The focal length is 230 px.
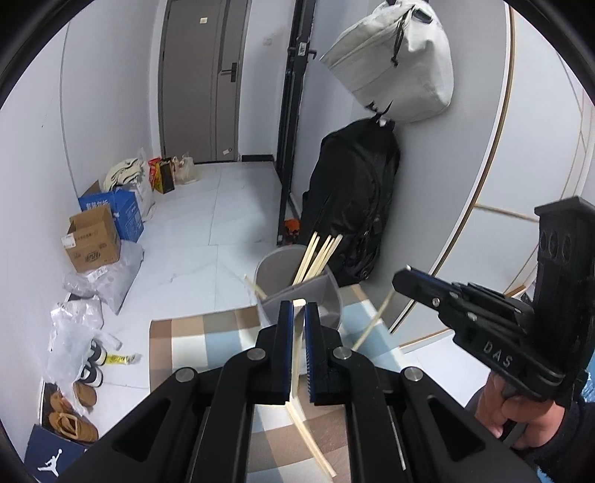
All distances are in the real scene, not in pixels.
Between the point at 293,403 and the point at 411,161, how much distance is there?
1.665 ft

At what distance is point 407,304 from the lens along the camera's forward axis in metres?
0.477

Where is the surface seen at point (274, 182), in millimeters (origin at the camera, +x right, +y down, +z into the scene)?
(-192, -614, 1900)

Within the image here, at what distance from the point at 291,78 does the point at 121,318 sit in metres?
2.105

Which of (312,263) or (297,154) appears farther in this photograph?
(297,154)

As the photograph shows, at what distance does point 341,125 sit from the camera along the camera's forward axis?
2.442ft

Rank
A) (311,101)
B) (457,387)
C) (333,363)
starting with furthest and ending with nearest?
1. (311,101)
2. (457,387)
3. (333,363)

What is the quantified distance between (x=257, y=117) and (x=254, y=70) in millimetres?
514

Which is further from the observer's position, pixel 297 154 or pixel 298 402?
pixel 297 154

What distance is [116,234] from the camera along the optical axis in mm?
860

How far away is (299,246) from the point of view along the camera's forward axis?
1.016 ft

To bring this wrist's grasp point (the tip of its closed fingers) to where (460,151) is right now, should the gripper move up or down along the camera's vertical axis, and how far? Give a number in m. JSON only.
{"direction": "up", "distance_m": 0.209}

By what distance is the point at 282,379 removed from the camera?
0.223 feet

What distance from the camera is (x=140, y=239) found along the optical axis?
3.765 feet

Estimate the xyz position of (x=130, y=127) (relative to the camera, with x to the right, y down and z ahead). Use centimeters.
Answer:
(-135.5, -102.7, 128.0)

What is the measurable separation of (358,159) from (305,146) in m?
0.880

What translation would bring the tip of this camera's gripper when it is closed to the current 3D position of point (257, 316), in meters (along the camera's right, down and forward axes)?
(-0.075, 0.083, 0.286)

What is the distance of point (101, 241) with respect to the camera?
72.6 cm

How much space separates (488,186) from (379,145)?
0.780 feet

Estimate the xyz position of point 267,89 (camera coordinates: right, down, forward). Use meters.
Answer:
(-0.287, -1.602, 1.809)

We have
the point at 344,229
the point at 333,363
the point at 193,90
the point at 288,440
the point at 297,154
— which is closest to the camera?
the point at 333,363

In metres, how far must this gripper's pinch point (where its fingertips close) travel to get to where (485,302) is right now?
0.149

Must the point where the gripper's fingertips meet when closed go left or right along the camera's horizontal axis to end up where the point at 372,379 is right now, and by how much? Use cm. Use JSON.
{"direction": "right", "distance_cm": 2.4}

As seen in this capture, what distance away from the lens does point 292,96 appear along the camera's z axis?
29.16 inches

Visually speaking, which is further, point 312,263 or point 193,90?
point 193,90

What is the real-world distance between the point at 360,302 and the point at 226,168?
2.057 metres

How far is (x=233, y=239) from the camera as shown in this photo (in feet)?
4.089
